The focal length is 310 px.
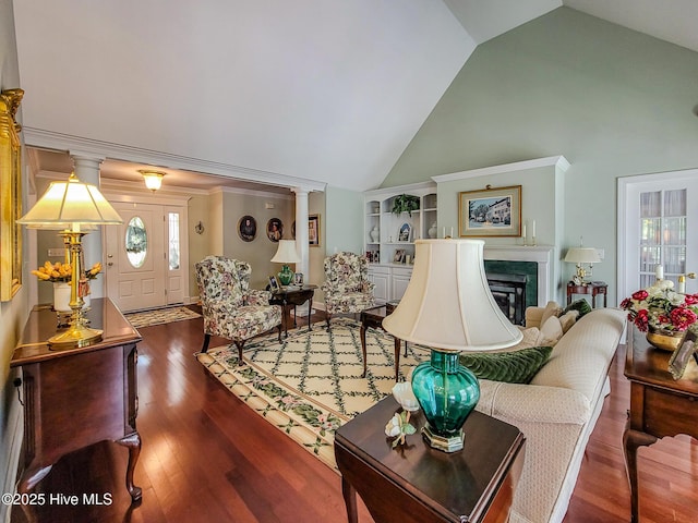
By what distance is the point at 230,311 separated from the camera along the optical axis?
324 centimetres

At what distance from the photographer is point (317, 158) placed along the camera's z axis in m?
4.91

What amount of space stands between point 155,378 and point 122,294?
3548 millimetres

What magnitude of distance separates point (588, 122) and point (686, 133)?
36.1 inches

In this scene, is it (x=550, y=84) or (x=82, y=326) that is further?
(x=550, y=84)

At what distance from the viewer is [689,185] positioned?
3.39 meters

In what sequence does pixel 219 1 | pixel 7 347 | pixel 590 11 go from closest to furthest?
pixel 7 347, pixel 219 1, pixel 590 11

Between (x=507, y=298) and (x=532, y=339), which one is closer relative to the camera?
(x=532, y=339)

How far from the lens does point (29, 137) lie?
295cm

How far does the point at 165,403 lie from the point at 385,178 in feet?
16.7

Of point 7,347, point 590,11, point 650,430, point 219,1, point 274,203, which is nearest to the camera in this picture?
point 650,430

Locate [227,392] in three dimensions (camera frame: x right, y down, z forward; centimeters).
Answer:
(-104, 113, 267)

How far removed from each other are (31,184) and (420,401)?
626 cm

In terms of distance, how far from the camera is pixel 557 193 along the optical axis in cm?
394

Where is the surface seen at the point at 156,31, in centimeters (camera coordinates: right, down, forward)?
(-165, -198, 267)

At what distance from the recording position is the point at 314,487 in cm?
163

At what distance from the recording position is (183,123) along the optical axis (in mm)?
3494

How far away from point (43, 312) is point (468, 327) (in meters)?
2.86

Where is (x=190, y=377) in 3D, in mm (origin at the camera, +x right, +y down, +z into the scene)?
(-1506, 1103, 2949)

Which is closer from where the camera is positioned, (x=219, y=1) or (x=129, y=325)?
(x=129, y=325)

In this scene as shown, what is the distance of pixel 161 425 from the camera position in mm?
2184

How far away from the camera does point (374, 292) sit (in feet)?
19.6

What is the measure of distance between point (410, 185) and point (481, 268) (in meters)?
4.83
